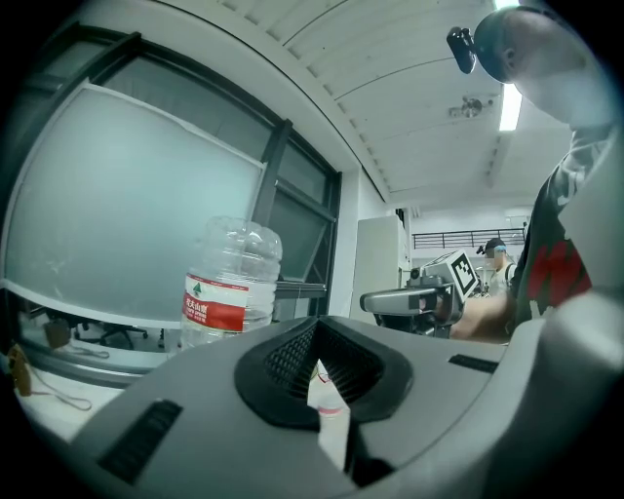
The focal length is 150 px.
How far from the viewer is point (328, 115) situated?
1132 millimetres

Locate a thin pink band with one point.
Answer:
(328, 410)

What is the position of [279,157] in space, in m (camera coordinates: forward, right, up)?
(1.075, -0.278, 0.733)

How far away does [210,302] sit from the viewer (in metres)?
0.256

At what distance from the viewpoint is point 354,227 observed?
1536 mm

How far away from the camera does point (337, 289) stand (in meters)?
1.494

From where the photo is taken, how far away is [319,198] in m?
1.781

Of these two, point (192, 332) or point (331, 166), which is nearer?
point (192, 332)

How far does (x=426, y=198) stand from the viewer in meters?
2.046

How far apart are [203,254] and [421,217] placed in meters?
8.613

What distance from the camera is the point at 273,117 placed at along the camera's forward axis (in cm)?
108.5

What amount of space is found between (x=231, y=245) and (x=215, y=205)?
29.21 inches

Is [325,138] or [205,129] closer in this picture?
[205,129]

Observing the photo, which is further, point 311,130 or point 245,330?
point 311,130

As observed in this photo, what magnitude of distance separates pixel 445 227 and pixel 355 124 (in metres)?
7.242

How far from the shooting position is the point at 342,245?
1586mm

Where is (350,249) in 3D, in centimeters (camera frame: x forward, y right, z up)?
(150.7, 38.4, -2.7)

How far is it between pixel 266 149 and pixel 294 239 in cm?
88.2
